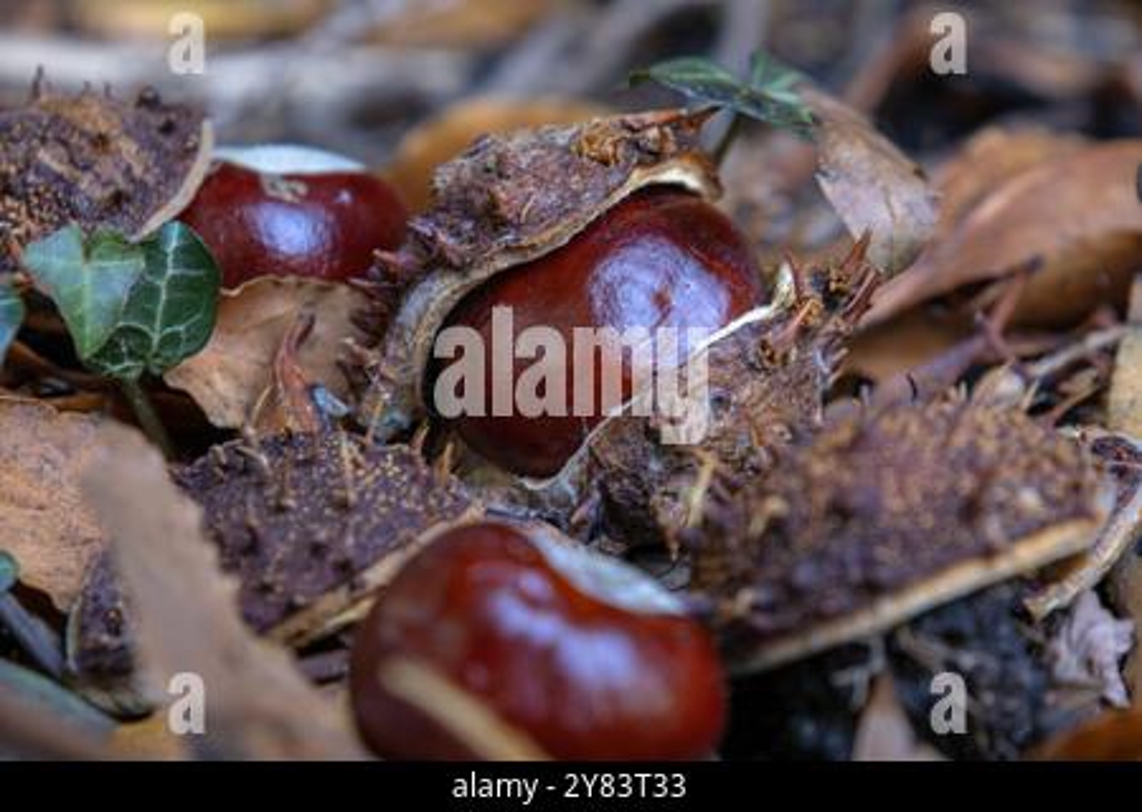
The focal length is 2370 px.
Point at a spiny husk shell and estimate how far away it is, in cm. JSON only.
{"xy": [892, 521], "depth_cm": 22.1}
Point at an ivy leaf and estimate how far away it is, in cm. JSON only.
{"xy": [737, 92], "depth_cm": 29.6}
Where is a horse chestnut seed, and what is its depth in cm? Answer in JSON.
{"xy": [536, 653], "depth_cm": 21.4}
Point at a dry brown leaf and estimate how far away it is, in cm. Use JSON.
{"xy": [201, 617], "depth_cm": 21.7}
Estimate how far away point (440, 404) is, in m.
0.277
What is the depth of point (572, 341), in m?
0.263
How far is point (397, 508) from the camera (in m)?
0.247
